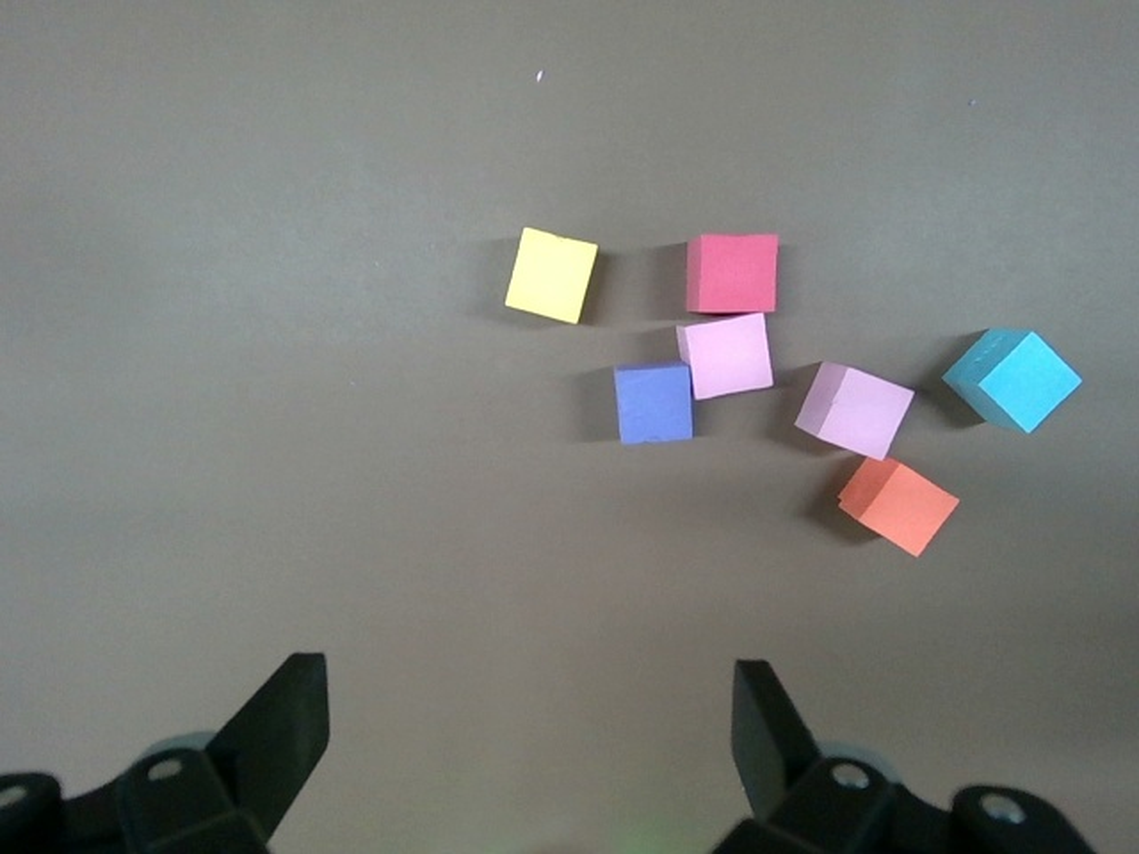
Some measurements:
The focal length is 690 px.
* **width (the light-blue block at (1009, 374)):** 0.082 m.
* **depth of the light-blue block at (1009, 374):** 0.551 m.
* **the orange block at (887, 497) distance from viewpoint:** 0.570 m.
